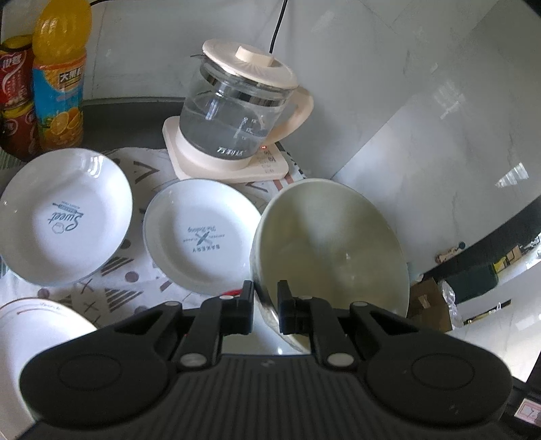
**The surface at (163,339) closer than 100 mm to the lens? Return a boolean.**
true

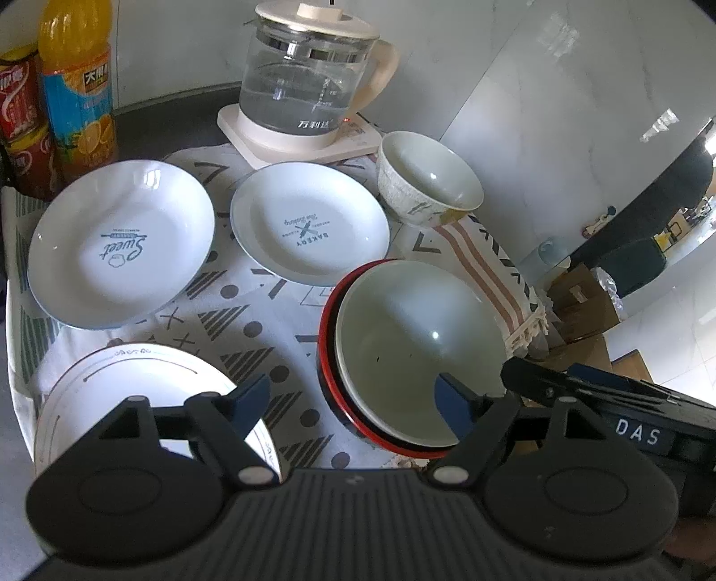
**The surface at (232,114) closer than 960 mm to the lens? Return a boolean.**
true

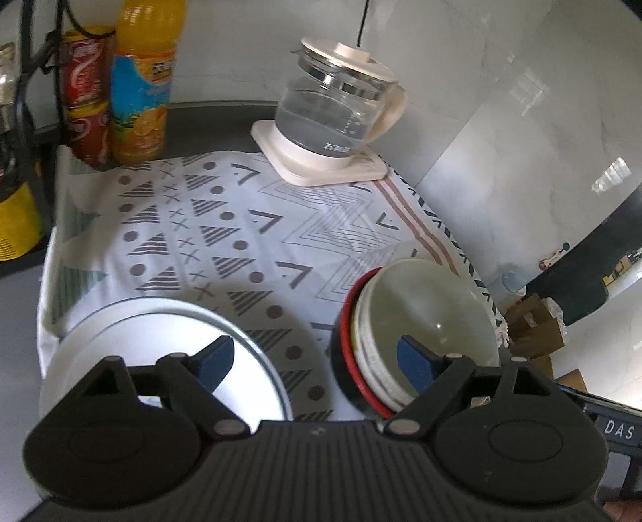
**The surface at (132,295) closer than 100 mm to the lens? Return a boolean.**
false

